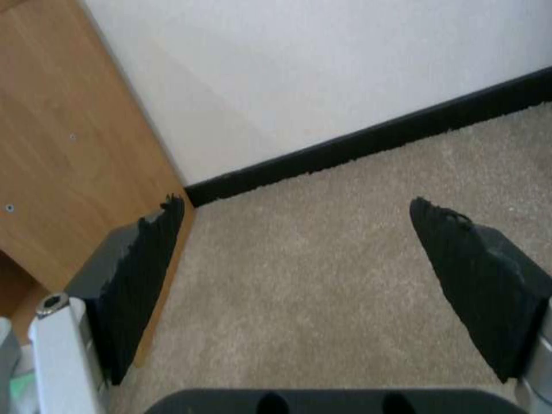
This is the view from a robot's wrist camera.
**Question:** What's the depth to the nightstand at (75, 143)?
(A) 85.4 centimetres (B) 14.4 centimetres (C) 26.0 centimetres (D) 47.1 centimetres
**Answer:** D

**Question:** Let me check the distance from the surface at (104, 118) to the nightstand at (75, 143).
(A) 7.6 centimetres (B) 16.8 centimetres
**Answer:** A

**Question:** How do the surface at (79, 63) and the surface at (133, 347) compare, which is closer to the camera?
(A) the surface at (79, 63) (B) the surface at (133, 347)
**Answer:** B

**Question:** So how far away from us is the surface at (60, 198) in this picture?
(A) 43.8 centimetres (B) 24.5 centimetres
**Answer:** A

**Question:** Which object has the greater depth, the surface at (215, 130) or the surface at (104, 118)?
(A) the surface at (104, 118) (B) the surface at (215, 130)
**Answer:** B

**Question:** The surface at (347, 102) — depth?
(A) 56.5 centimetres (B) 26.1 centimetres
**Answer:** A

